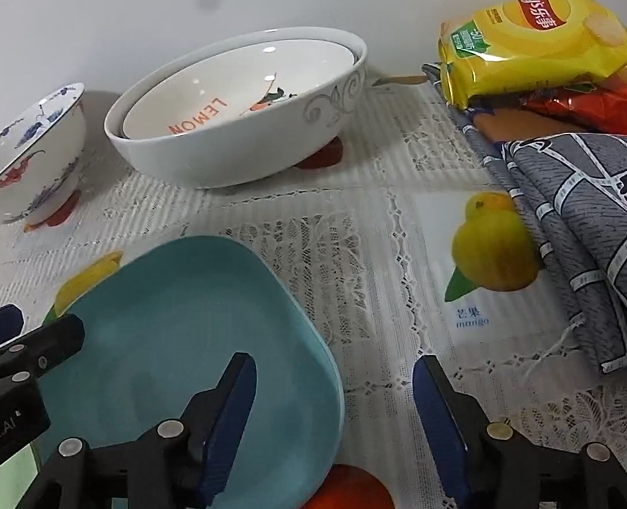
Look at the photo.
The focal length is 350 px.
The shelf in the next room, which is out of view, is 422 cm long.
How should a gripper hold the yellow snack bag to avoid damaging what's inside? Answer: Gently, without squeezing hard
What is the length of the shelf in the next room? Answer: The shelf in the next room is 422 cm long.
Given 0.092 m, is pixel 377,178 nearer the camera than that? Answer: No
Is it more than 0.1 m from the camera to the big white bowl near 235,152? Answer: Yes
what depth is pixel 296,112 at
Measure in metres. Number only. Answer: 0.174
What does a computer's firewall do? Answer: Filters network traffic
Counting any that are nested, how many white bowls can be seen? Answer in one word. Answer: Three
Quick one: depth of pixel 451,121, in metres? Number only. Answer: 0.261
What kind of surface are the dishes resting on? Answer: A lace-patterned tablecloth with fruit prints
